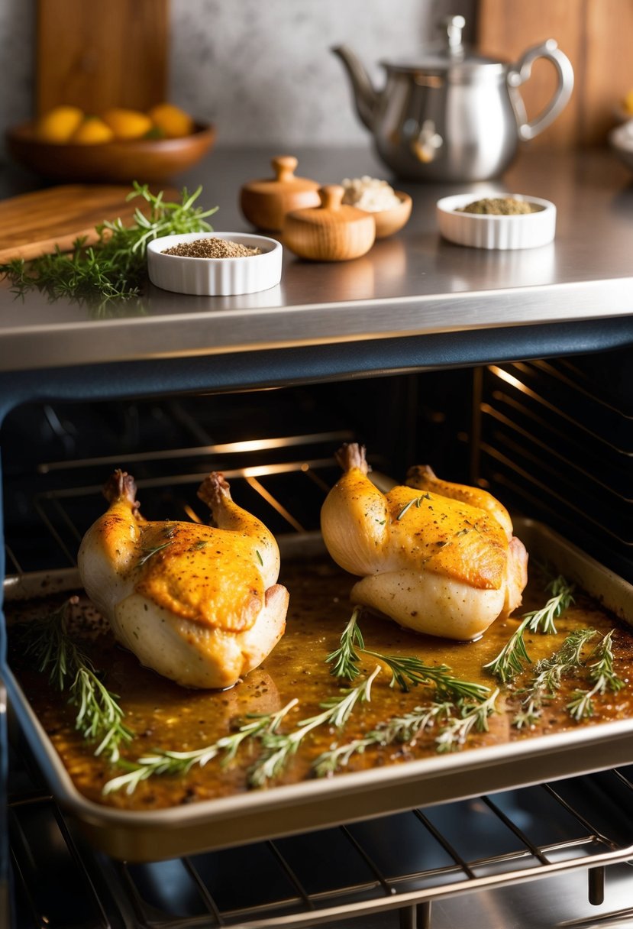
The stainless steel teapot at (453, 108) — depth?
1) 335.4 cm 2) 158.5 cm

2) 158.5 cm

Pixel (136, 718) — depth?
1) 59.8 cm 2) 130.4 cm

2) 130.4 cm

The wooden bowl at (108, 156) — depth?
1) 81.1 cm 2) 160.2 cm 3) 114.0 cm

2) 160.2 cm

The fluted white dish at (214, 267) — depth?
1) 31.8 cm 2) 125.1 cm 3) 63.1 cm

2) 125.1 cm

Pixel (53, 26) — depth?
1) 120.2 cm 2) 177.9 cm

2) 177.9 cm

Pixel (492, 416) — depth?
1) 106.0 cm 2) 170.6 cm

2) 170.6 cm

